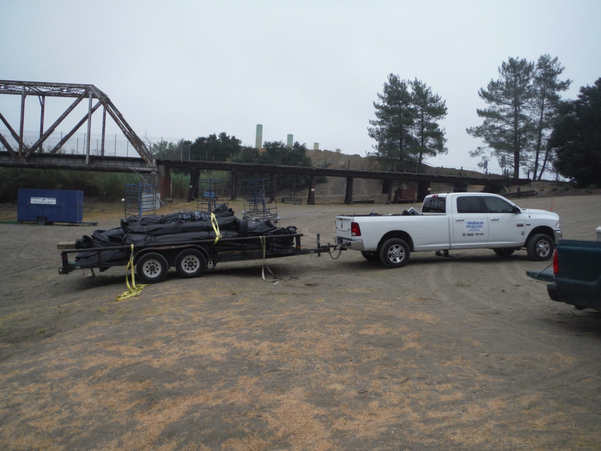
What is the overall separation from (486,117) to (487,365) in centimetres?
5261

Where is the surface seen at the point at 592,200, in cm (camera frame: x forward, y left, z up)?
(3075, -2013, 169)

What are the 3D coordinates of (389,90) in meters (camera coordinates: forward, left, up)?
(53.62, -10.66, 16.22)

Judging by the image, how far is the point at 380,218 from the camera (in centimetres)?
1098

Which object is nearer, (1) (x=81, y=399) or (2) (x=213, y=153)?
(1) (x=81, y=399)

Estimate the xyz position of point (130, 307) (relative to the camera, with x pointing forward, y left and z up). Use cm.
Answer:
(765, 291, -141)

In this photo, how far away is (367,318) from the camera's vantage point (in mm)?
6602

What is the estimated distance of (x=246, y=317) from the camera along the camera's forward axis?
6738 mm

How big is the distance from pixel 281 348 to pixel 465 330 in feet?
8.41

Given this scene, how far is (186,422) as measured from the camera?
3.71 metres

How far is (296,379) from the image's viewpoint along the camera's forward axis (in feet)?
14.7

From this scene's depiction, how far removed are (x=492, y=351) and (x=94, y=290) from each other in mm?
7907

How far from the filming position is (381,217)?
11008 mm

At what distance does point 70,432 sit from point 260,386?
1.66 m

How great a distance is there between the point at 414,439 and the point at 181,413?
1.95 meters

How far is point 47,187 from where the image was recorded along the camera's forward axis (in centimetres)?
4488

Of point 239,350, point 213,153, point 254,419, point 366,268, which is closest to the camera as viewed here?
point 254,419

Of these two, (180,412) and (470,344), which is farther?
(470,344)

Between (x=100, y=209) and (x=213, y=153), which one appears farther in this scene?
(x=213, y=153)

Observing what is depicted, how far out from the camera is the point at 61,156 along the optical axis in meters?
41.6

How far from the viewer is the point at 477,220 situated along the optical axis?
1159 centimetres

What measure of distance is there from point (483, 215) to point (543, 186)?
135 feet

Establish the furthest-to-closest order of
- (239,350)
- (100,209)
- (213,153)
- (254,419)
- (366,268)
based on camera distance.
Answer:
(213,153) > (100,209) > (366,268) > (239,350) > (254,419)
